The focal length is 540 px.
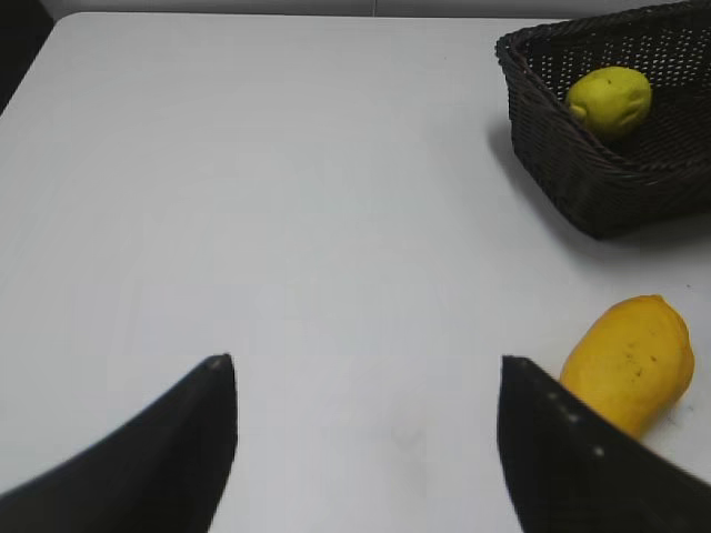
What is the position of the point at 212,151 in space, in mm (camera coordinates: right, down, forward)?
(-129, -87, 495)

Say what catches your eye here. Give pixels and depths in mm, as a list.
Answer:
- mango (630, 362): 316 mm
- basket (556, 167): 429 mm

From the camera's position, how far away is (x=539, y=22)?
68.2 centimetres

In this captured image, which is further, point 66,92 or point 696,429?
point 66,92

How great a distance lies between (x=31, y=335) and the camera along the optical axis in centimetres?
37.3

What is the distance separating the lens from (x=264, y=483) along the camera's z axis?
1.036 feet

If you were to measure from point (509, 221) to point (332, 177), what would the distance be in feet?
0.507

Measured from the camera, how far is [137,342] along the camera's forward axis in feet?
1.220

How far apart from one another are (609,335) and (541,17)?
509 mm

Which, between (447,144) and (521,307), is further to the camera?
(447,144)

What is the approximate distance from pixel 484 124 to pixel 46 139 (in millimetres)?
407

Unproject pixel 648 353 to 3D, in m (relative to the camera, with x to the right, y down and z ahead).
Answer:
(0.169, 0.061, 0.318)

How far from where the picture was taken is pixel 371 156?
49.7cm

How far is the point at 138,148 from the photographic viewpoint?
1.629 ft

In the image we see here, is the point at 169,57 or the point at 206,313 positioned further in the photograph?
the point at 169,57

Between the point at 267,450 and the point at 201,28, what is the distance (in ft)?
1.616

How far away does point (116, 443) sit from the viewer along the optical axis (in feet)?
0.270

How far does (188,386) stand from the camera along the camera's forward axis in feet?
0.328
